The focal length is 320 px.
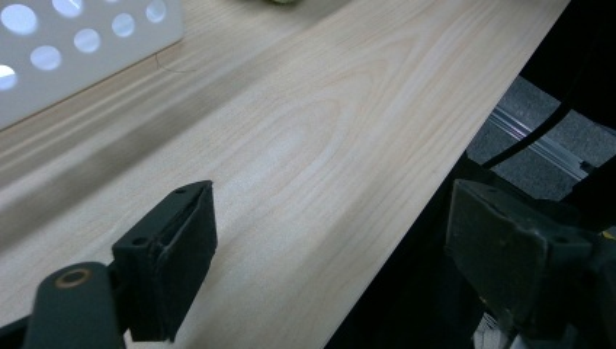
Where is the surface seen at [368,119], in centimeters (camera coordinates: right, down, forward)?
(2.9, -2.7, 15.4)

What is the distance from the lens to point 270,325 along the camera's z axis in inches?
4.07

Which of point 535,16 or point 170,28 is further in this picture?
point 535,16

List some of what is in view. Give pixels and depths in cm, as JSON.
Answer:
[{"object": "basket", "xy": [87, 66], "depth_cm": 12.4}]

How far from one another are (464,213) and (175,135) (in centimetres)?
11.1

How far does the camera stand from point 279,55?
16.4 centimetres

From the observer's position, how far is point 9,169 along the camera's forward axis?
0.11 metres

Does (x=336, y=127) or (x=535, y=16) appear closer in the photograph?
(x=336, y=127)

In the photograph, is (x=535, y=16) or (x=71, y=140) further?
(x=535, y=16)

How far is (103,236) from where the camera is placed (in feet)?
0.35

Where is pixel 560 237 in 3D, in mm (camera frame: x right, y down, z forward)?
(50, 13, 62)

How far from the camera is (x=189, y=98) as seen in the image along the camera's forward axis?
0.461 ft

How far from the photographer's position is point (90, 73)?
12.7cm

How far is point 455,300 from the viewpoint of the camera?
19.4cm

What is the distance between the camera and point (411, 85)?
172 millimetres

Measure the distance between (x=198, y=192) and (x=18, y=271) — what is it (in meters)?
0.07

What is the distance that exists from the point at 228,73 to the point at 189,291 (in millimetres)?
109
